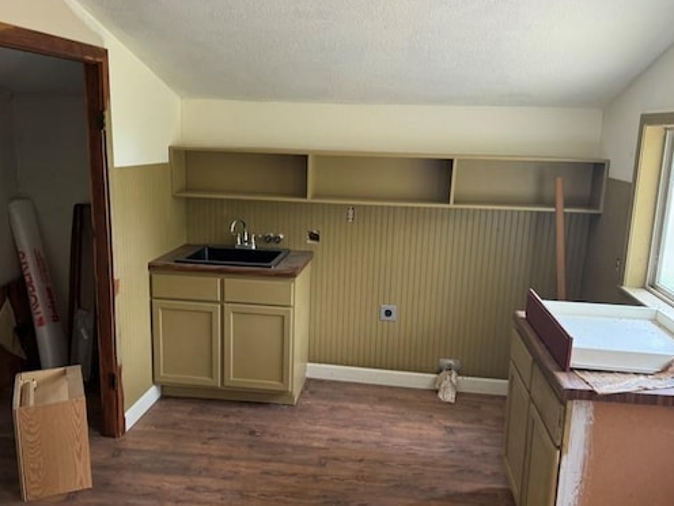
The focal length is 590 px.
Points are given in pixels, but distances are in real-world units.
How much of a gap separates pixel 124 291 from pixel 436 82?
2.02 meters

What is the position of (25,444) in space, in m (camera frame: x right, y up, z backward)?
(-1.36, -0.83, -2.53)

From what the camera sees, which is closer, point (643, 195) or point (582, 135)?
point (643, 195)

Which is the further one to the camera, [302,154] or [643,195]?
[302,154]

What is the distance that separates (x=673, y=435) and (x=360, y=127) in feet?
8.06

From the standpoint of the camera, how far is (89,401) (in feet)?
11.6

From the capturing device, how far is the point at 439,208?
3665 mm

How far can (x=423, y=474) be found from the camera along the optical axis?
2.86 m

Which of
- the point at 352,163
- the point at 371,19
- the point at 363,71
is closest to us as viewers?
the point at 371,19

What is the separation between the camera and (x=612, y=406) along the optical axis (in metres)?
1.86

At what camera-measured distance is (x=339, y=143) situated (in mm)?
3706

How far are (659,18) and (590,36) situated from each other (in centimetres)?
28

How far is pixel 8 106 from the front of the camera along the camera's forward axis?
12.3ft

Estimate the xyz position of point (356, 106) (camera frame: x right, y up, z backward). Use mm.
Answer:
(122, 902, -3660)

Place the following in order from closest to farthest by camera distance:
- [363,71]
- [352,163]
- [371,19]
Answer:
[371,19]
[363,71]
[352,163]

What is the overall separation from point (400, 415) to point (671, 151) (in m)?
2.00

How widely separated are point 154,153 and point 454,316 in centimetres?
210

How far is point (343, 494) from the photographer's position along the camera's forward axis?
267 cm

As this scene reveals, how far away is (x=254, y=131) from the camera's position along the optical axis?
3762 millimetres

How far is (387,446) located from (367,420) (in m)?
0.31

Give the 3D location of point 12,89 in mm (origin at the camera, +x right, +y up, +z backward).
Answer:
(-2038, 1029, -3713)

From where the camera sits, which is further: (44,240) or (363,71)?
(44,240)

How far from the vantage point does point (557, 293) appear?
11.7 feet
